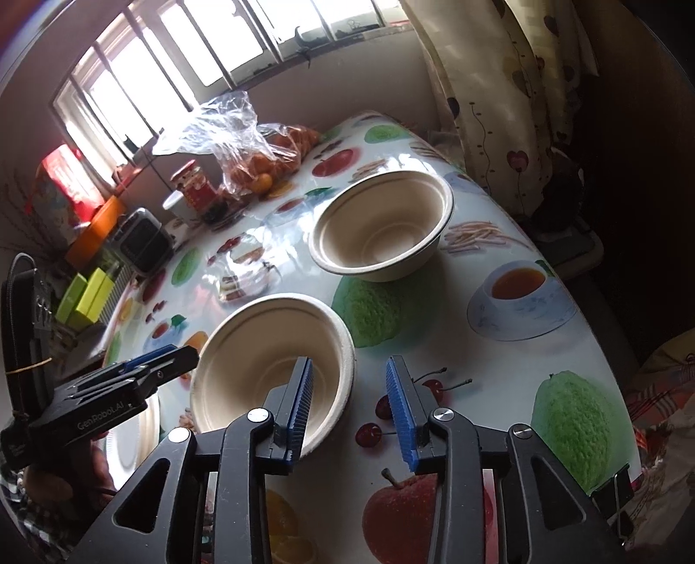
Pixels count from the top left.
Of the spot at (x=449, y=288) and the spot at (x=397, y=387), nearest the camera position is the spot at (x=397, y=387).
In the depth comparison of the spot at (x=521, y=338) and the spot at (x=155, y=201), the closer one is the spot at (x=521, y=338).
Along the camera's viewing axis, the spot at (x=298, y=139) is 18.6 inches out.
